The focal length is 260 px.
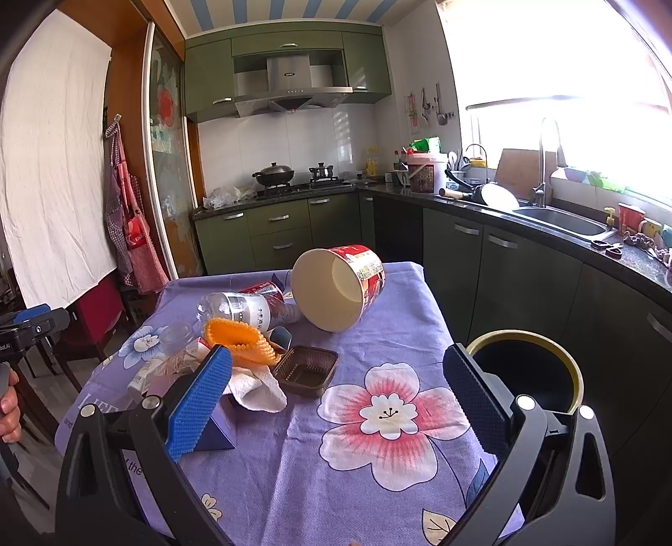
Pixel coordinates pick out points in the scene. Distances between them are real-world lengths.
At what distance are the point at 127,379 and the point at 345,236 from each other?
6.078ft

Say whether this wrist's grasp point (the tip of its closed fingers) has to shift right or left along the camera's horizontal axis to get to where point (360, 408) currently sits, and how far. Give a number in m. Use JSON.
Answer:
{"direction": "right", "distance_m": 0.030}

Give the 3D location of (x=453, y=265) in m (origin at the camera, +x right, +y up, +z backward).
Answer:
(0.506, 0.046, -1.016)

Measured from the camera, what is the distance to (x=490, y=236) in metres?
0.746

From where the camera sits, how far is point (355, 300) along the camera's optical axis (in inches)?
15.83

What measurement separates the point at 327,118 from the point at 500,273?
2.140m

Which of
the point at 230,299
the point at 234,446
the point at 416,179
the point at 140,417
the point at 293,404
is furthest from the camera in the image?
the point at 416,179

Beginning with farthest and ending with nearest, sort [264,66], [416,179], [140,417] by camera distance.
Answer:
[264,66], [416,179], [140,417]

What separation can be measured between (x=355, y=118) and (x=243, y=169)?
1.189 m

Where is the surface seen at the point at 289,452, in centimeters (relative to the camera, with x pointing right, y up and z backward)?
(-4.5, -18.1, -22.2)

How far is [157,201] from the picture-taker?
1.109m

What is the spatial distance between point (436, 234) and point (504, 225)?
411 millimetres

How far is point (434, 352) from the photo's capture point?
33.8cm

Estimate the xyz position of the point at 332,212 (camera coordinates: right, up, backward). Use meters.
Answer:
(-0.005, 0.492, -1.959)

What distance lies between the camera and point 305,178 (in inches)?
90.68

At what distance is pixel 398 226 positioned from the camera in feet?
4.701

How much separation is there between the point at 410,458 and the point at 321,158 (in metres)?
2.449

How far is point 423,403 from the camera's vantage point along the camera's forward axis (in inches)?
10.28

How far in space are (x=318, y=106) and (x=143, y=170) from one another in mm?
1712

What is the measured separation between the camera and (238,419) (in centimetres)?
26.4

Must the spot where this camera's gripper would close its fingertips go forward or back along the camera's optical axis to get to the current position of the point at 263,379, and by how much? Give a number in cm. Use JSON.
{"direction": "forward", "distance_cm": 12.2}

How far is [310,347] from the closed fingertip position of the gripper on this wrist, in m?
0.228

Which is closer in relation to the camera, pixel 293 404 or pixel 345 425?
pixel 345 425

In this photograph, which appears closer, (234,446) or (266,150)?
(234,446)

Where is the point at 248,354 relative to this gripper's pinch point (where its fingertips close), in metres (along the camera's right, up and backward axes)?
(-0.079, -0.035, -0.095)

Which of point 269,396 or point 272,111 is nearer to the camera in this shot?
point 269,396

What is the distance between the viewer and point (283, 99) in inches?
67.94
